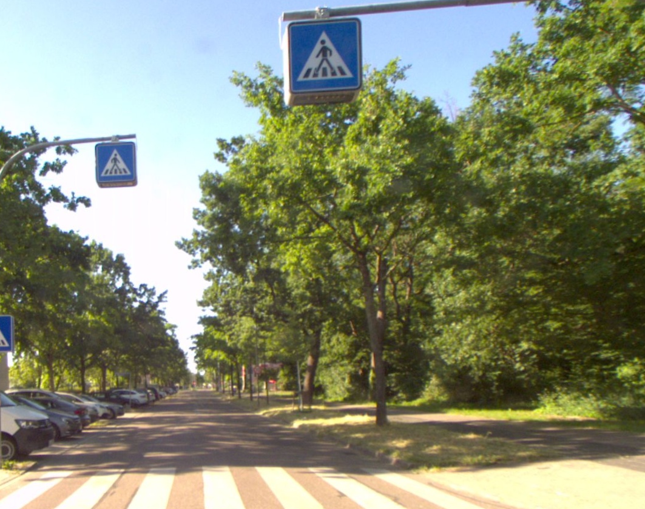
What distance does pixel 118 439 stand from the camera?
1661cm

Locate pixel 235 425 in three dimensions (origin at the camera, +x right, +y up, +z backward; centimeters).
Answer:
(-362, -710, -2289)

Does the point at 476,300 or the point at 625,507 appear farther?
the point at 476,300

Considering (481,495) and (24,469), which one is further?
(24,469)

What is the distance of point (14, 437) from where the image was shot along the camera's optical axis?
10.2 metres

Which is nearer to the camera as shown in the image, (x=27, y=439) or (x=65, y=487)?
(x=65, y=487)

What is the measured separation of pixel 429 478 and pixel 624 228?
10.2m

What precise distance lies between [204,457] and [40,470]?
3.76 metres

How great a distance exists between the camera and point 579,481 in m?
9.69

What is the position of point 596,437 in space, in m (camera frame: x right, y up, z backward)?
(6.53, -4.61, -15.20)

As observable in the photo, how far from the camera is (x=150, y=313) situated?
59229 millimetres

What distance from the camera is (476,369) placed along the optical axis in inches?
1112

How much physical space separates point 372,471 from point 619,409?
38.9 ft

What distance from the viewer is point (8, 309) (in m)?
25.6

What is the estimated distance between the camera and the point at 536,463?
36.6 feet

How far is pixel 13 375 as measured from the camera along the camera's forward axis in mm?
57803

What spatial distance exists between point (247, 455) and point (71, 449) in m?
5.31

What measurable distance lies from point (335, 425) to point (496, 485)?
1143 cm

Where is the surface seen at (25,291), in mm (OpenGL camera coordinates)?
(-13623, -1267, -23570)

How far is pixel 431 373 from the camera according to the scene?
103ft

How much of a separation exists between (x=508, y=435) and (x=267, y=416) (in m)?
15.8

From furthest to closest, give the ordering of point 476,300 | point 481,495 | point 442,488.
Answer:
point 476,300, point 442,488, point 481,495

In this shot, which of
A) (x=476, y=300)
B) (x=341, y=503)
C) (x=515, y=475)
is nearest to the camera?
(x=341, y=503)
